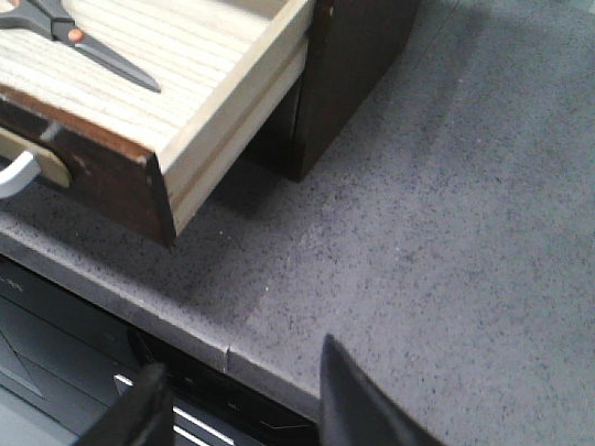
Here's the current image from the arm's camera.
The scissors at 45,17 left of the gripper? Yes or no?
Yes.
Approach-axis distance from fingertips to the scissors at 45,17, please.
33.4 cm.
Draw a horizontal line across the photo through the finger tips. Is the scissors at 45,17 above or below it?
Above.
